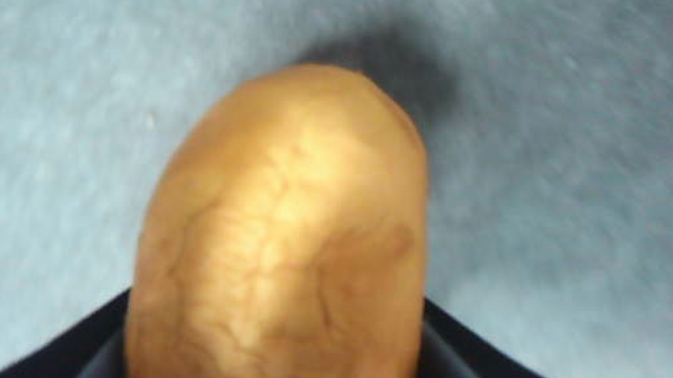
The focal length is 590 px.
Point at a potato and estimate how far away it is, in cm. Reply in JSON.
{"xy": [272, 335], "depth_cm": 8.2}
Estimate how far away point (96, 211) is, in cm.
15.7
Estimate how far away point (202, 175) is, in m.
0.091
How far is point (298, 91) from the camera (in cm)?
9.8
